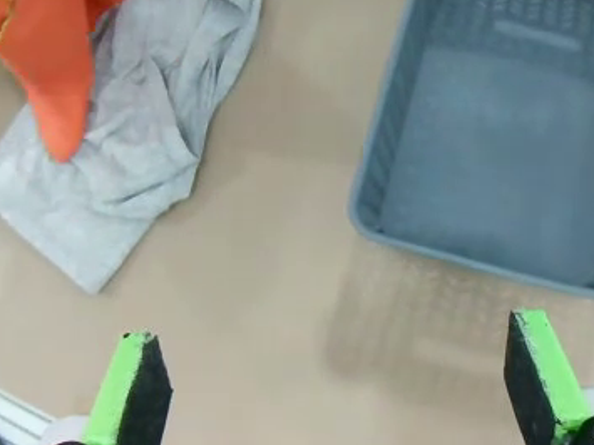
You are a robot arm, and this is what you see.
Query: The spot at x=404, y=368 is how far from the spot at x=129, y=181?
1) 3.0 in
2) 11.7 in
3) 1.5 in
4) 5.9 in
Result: 2
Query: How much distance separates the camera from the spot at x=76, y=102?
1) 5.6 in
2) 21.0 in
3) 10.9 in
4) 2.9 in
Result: 2
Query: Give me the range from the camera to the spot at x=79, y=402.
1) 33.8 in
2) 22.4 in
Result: 2
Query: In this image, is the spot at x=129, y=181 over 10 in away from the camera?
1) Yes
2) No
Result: 1
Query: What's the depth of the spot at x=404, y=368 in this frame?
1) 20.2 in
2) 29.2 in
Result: 1
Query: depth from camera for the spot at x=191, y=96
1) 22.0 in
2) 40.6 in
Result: 1
